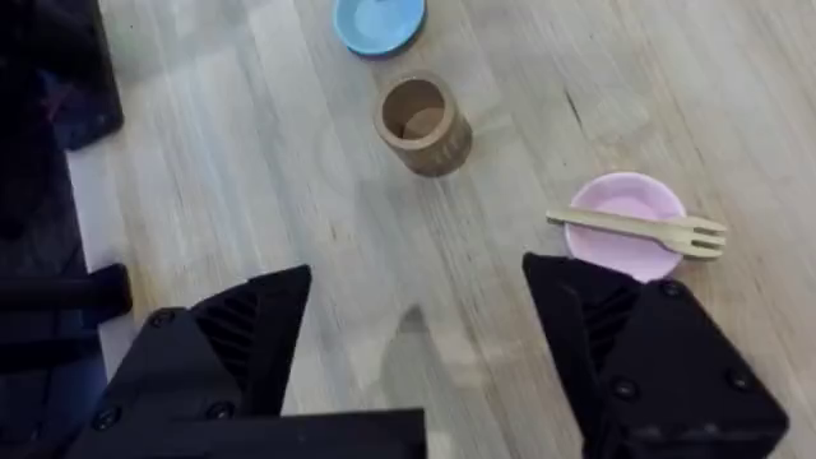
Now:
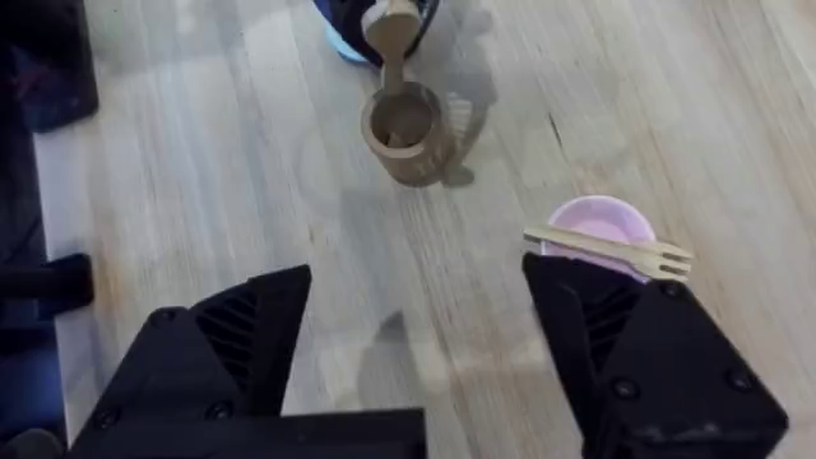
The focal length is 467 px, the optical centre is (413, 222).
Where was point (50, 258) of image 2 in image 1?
[90, 269]
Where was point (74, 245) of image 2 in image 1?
[111, 255]
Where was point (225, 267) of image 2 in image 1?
[252, 268]
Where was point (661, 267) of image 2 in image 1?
[692, 242]
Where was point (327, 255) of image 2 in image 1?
[350, 251]
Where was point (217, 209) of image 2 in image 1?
[241, 212]
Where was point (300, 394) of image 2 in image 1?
[332, 389]
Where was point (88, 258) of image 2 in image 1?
[124, 267]
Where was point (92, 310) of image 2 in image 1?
[132, 317]
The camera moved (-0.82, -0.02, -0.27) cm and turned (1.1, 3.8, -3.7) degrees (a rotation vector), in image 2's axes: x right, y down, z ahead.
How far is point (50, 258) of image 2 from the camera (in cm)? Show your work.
Match in image 1: (90, 269)
Lens distortion: small
With the camera's turn undone = (90, 269) rotated by (-1.1, -3.8, 3.7) degrees = (38, 258)
Shift in x = 38 - 50 = -12 px
Pixels from centre = 38 - 413 = -375 px
Depth = (focal length * move right - pixels from centre * move ahead) / shift = (467 * (-0.82) - (-375) * (-0.27)) / (-12) = (-382.94 - 101.25) / (-12) = -484.19 / (-12) = 40.3 cm
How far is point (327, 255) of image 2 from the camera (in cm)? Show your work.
Match in image 1: (350, 251)
Lens distortion: small
With the camera's turn undone = (350, 251) rotated by (-1.1, -3.8, 3.7) degrees = (316, 255)
Shift in x = 316 - 327 = -11 px
Pixels from centre = 316 - 413 = -97 px
Depth = (focal length * move right - pixels from centre * move ahead) / shift = (467 * (-0.82) - (-97) * (-0.27)) / (-11) = (-382.94 - 26.19) / (-11) = -409.13 / (-11) = 37.2 cm
